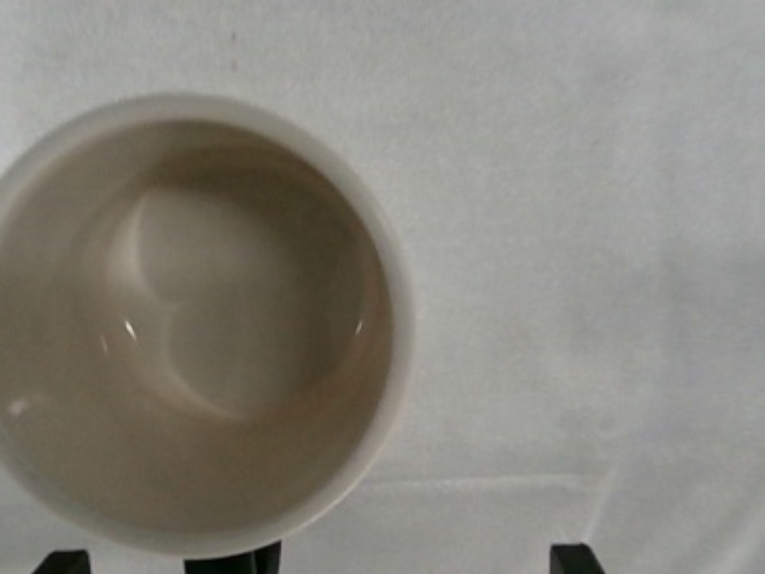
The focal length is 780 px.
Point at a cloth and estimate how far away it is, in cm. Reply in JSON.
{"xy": [655, 57], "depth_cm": 23.2}
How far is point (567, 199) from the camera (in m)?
0.235
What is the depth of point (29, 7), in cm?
22.9
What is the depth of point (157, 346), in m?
0.227
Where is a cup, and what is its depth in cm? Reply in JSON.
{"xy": [181, 304], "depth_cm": 22.6}
